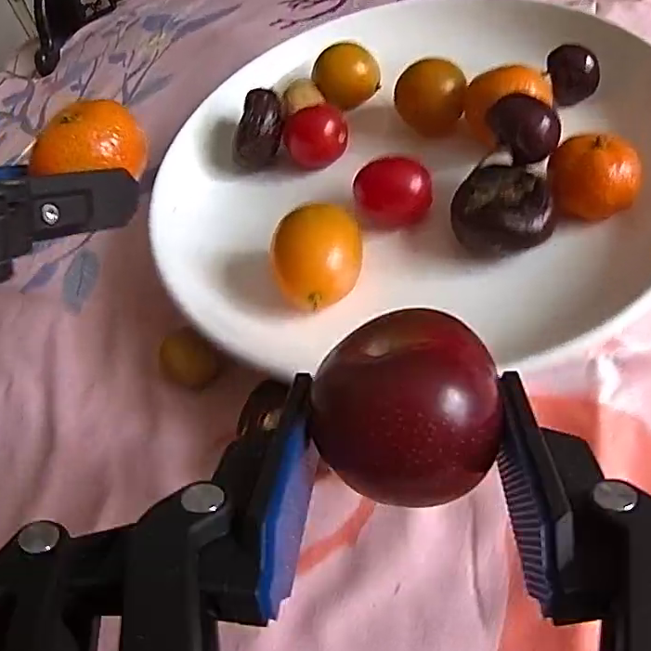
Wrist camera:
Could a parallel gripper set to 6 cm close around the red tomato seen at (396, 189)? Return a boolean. True
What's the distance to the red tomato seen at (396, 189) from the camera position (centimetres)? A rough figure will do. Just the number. 23
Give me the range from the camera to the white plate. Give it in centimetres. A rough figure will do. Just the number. 21
